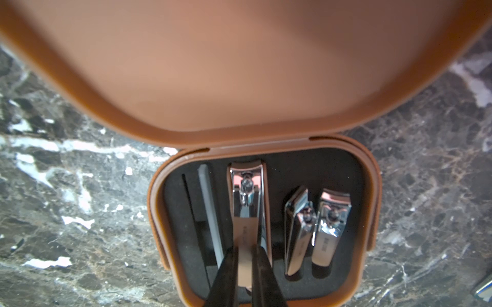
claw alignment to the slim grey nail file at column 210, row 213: left 1.7 centimeters; up 2.6 centimeters
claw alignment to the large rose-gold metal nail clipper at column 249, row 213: right 0.2 centimeters; up 2.8 centimeters
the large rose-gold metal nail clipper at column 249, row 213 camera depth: 8.3 centimeters
